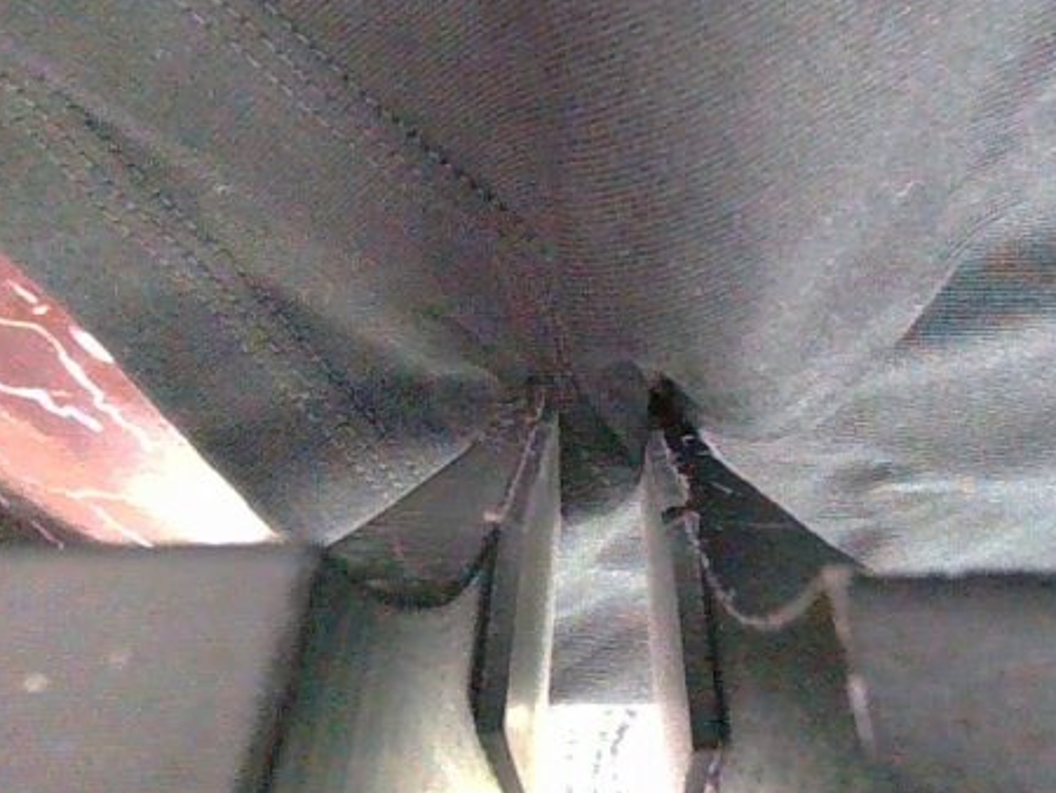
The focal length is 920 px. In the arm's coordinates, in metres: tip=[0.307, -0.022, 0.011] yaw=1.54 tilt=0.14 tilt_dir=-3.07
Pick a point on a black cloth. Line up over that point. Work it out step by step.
Black cloth: at (874, 78)
Spot straight below the gripper: (601, 403)
Error right in the picture ≈ 0.030 m
Error up in the picture ≈ 0.063 m
Picture right, in the arm's axes = (cos(yaw), sin(yaw)) = (cos(1.54), sin(1.54)) = (0.031, 1.000)
Picture up, in the arm's axes = (-sin(yaw), cos(yaw)) = (-1.000, 0.031)
Move = error right × picture right + error up × picture up = 0.030 × (0.031, 1.000) + 0.063 × (-1.000, 0.031) = (-0.062, 0.032) m
Target = tip + move = (0.307, -0.022) + (-0.062, 0.032) = (0.245, 0.010) m
Distance to move = √((-0.062)² + 0.032²) = 0.070 m
Already lined up (within 0.02 m)? 0.070 ≥ 0.02, so no
